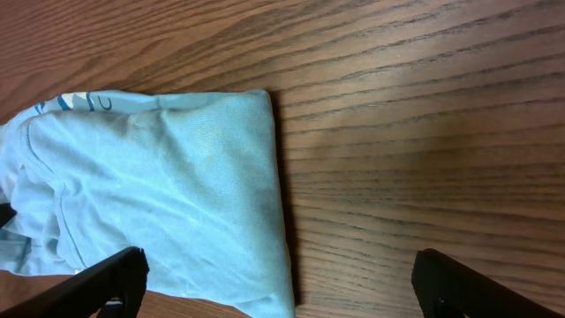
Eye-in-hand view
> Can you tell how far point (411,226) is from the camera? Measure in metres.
approx. 0.169 m
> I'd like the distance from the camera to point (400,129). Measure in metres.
approx. 0.159 m
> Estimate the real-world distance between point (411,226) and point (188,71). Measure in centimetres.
approx. 18.3 cm
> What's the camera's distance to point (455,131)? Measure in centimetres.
approx. 14.9 cm
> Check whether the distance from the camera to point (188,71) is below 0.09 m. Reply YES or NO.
NO
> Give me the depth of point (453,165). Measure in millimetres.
approx. 153 mm
